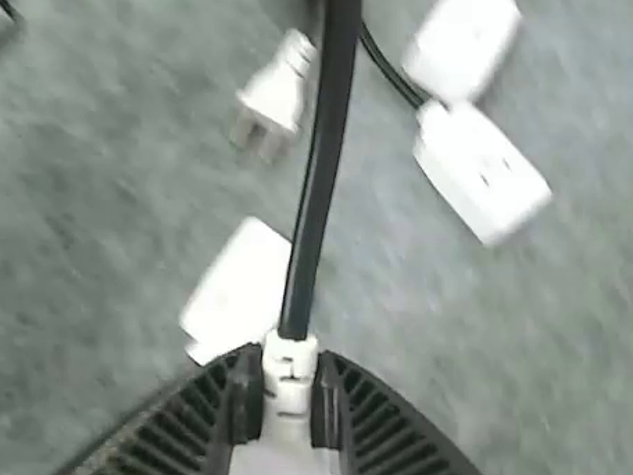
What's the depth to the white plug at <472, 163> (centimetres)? approx. 24.9 cm
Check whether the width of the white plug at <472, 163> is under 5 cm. yep
